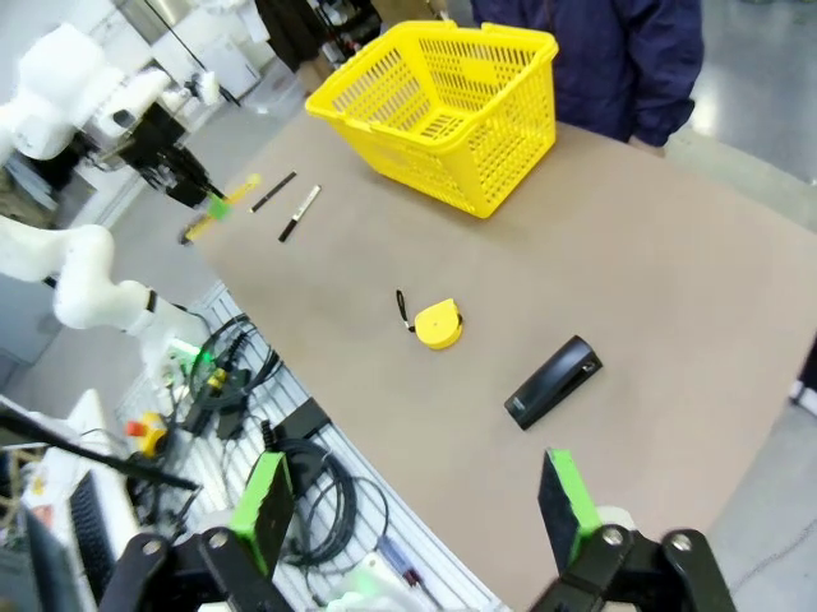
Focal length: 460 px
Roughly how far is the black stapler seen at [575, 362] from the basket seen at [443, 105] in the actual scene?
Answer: I get 593 mm.
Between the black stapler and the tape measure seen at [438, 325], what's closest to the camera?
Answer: The black stapler is the nearer one.
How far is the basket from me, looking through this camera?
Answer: Looks like 829 mm.
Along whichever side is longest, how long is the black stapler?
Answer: Looks like 112 mm.
